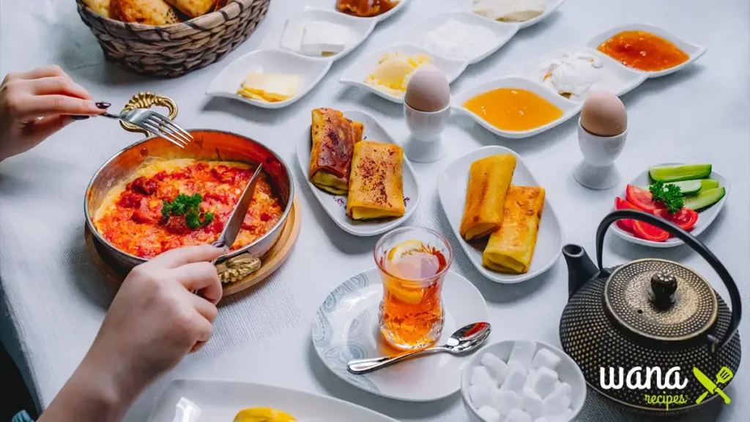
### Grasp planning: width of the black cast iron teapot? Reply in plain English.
Width-wise, the black cast iron teapot comes in at 0.168 m.

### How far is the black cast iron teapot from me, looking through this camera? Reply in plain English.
The distance between the lens and the black cast iron teapot is 0.788 m.

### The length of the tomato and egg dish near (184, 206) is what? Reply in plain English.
The true length of the tomato and egg dish near (184, 206), not its pixel size, is 0.171 m.

